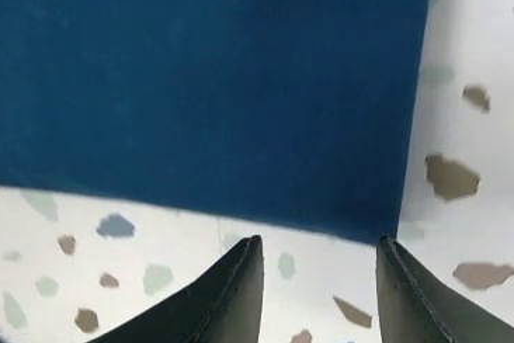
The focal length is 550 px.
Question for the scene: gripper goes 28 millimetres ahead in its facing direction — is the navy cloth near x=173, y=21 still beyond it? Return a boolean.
true
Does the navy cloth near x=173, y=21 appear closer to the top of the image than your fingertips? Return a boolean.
true
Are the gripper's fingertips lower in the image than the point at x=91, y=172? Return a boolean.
true
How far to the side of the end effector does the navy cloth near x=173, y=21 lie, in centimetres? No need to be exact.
left: 5 centimetres
